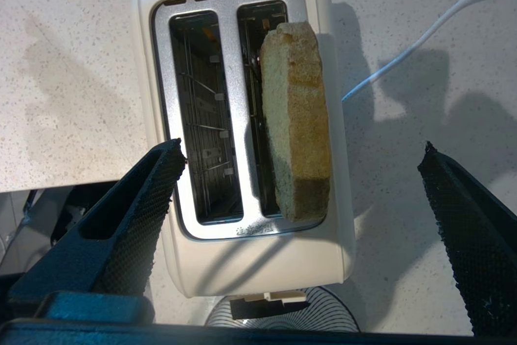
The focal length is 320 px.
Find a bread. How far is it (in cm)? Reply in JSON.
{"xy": [295, 125], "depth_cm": 12.7}
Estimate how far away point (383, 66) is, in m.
0.347
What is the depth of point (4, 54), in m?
0.357
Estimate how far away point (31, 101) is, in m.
0.362
